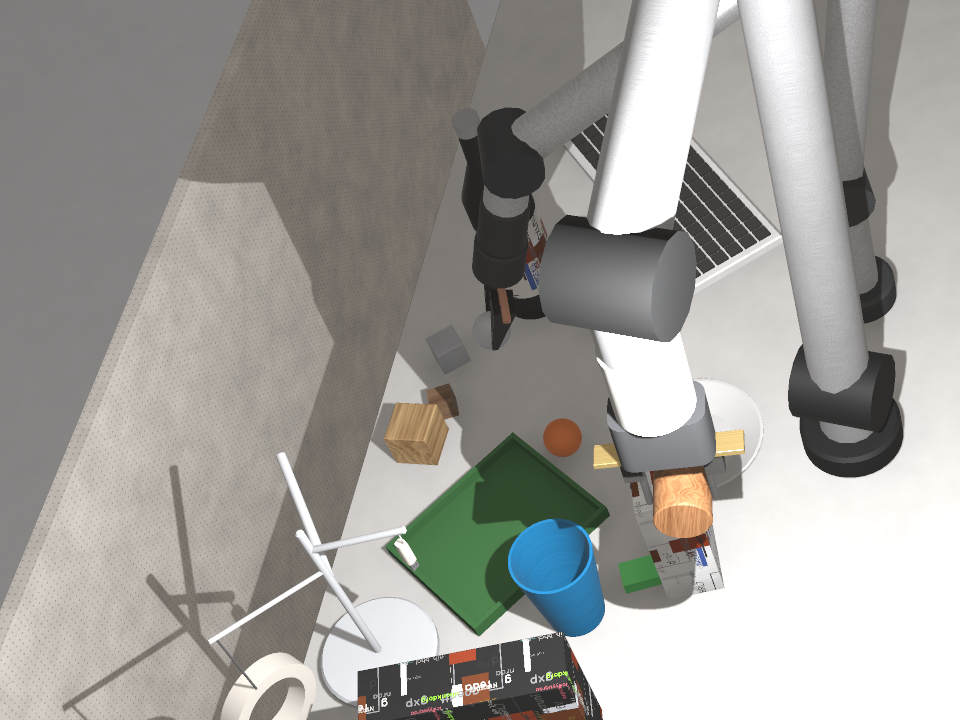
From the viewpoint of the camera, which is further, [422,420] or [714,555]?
[422,420]

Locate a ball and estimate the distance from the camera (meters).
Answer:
(562, 437), 1.944 meters

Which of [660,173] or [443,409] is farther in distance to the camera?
[443,409]

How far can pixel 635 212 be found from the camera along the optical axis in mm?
1238

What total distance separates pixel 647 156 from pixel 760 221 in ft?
2.860

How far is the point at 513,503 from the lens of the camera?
1.953 m

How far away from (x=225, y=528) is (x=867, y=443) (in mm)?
887

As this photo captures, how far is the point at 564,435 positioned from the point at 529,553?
18.1 cm

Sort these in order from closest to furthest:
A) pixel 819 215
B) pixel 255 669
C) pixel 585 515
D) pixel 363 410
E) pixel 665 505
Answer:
pixel 665 505 < pixel 819 215 < pixel 255 669 < pixel 585 515 < pixel 363 410

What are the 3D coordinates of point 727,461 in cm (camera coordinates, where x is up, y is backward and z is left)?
(-10.8, -190.6, -26.4)

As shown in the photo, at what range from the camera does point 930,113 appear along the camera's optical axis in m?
2.131

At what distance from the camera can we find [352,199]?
2.689m

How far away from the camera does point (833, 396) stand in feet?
5.835

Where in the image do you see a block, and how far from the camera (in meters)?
(416, 433), 1.990 meters

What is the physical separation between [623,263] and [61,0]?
10.175 feet

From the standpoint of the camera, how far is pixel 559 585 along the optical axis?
185.9cm

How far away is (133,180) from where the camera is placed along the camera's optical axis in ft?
11.776

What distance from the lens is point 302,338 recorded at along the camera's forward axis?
8.305 ft

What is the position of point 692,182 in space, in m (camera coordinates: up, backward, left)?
(0.214, -2.153, -0.256)
